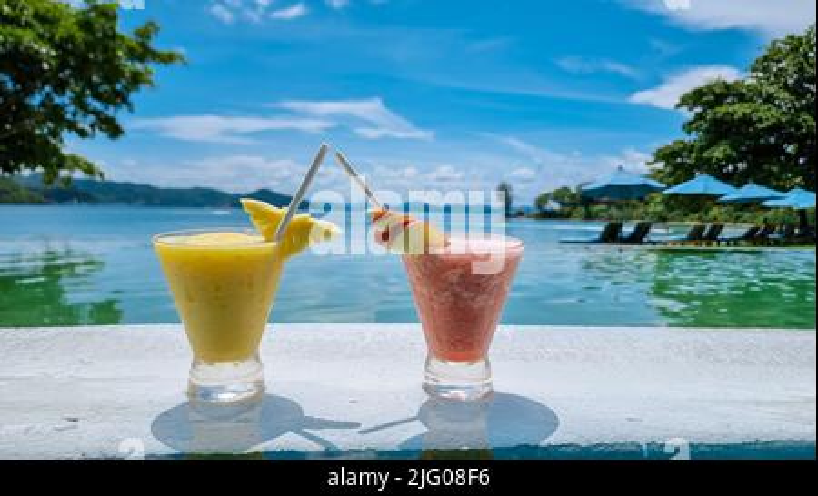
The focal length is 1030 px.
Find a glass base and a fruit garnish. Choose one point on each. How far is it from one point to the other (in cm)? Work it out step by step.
Glass base: pixel (226, 380), depth ≈ 81.2 cm
Fruit garnish: pixel (295, 228), depth ≈ 82.0 cm
Offset in the image plane ≈ 13.2 cm
Depth offset = 82.0 − 81.2 = 0.8 cm
Straight-line distance = √(offset in the image plane² + depth offset²) = √(13.2² + 0.8²) = 13.2 cm
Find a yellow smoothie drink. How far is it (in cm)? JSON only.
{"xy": [231, 295], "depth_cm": 81.0}
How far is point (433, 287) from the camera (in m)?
0.831
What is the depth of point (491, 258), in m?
0.818
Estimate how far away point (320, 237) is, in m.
0.822
